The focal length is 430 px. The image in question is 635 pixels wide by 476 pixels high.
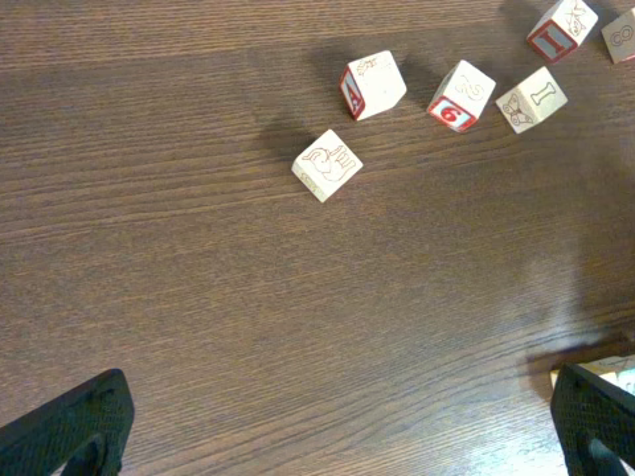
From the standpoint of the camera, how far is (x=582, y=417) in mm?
80

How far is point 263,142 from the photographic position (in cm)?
29.1

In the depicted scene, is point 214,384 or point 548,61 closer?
point 214,384

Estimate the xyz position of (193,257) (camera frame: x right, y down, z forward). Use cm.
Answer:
(-7.8, 1.2, 27.7)

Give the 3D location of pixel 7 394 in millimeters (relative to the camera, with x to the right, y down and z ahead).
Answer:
(-177, 90, 255)

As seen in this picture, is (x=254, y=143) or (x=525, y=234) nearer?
(x=254, y=143)

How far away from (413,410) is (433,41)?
268 mm

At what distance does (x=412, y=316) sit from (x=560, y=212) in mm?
145

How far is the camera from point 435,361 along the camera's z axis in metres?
0.293

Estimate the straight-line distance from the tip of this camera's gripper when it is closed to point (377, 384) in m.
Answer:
0.204

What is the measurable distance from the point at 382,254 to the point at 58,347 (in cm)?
20.7

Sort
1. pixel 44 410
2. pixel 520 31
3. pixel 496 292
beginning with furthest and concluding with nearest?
pixel 520 31 > pixel 496 292 > pixel 44 410

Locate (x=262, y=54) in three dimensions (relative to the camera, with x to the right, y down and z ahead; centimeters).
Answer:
(-3.7, -12.6, 29.7)

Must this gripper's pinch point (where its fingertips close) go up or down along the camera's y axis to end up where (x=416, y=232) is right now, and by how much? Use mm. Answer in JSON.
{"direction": "up", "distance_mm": 38}

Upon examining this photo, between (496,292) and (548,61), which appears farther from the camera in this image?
(548,61)

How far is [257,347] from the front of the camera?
27.7 cm

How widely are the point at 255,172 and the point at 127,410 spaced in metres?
0.208

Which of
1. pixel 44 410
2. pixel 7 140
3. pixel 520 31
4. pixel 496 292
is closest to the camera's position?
pixel 44 410

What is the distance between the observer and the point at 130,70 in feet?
0.928

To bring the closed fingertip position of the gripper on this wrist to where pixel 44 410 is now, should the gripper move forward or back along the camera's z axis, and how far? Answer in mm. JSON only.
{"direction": "back", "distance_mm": 20}

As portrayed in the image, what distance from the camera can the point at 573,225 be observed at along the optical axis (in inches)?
12.59

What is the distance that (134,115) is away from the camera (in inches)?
11.05

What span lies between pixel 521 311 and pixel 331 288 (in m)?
0.144

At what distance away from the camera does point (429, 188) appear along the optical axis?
0.305m

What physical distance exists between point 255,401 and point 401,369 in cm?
9.8

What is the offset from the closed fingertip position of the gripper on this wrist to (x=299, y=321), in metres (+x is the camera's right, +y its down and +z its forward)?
(-0.017, 0.021, 0.187)

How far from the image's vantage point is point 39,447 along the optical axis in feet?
0.230
